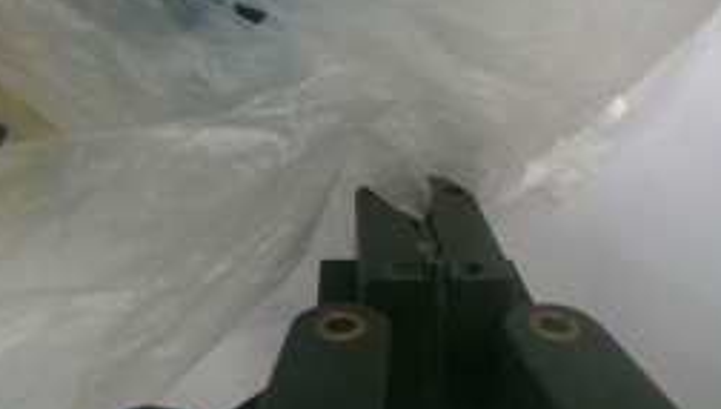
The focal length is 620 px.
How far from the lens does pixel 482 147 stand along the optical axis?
126 millimetres

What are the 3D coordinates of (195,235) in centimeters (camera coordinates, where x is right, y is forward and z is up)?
(-3.3, 12.3, -0.6)

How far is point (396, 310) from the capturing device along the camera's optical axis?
0.080 m

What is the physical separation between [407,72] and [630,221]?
0.058m

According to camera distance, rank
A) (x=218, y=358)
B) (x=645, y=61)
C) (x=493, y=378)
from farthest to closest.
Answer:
(x=645, y=61)
(x=218, y=358)
(x=493, y=378)

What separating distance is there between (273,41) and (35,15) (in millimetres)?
58

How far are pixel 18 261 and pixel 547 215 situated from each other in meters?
0.111

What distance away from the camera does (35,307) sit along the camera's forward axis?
0.386ft

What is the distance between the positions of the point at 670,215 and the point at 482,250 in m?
0.071

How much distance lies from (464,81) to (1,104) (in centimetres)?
11.1

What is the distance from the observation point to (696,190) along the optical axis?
13.7cm

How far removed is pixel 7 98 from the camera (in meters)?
0.149

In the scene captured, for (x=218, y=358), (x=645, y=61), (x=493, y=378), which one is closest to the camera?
(x=493, y=378)

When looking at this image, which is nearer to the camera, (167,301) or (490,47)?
(167,301)

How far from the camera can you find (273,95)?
0.138 meters

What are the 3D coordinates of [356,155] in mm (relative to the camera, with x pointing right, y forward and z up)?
(-1, 126, 10)

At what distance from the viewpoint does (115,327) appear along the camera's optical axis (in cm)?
11.1

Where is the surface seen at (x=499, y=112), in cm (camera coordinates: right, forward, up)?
(3.0, 13.6, 2.0)

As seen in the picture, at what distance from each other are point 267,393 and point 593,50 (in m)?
0.128

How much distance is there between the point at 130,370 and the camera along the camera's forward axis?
105 millimetres

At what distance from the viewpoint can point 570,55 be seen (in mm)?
152

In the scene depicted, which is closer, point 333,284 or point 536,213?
point 333,284

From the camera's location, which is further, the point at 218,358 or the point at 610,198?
the point at 610,198
